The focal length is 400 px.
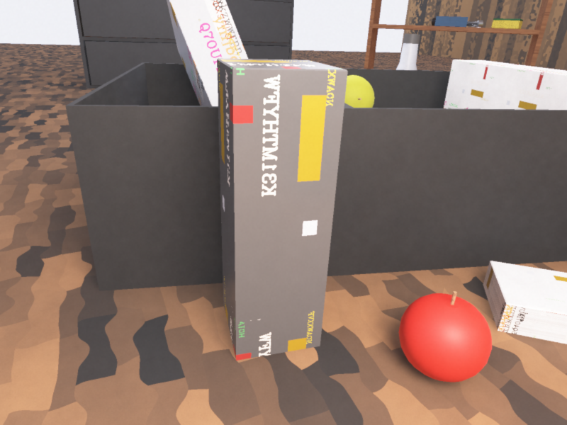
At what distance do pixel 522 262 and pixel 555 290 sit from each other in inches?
4.04

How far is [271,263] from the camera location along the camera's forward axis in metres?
0.275

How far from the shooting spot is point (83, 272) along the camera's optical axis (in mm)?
402

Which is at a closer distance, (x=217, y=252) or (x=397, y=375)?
(x=397, y=375)

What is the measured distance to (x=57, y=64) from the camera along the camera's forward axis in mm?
2228

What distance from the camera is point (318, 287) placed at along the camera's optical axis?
0.295m

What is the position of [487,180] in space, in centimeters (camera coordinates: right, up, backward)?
(20.2, 3.2, -39.7)

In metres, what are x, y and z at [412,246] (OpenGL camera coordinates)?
(0.133, -0.035, -0.415)

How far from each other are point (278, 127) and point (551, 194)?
1.104 ft

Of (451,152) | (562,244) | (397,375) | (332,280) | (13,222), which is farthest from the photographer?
(13,222)

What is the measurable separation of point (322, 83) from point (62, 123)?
93.9 cm

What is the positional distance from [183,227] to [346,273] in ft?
0.562

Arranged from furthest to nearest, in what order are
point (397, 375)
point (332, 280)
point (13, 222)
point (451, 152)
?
point (13, 222) → point (332, 280) → point (451, 152) → point (397, 375)

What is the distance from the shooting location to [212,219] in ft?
1.196

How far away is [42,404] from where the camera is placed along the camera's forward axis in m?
0.262

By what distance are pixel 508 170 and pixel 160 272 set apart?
352 mm

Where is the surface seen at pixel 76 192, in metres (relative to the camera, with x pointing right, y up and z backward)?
(-0.303, 0.030, -0.588)

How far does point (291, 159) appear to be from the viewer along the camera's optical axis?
0.247 meters

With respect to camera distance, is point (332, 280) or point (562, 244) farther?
point (562, 244)

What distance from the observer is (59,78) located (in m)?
1.722

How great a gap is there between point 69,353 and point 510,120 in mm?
426

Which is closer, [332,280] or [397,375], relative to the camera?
[397,375]

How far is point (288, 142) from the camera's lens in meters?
0.242
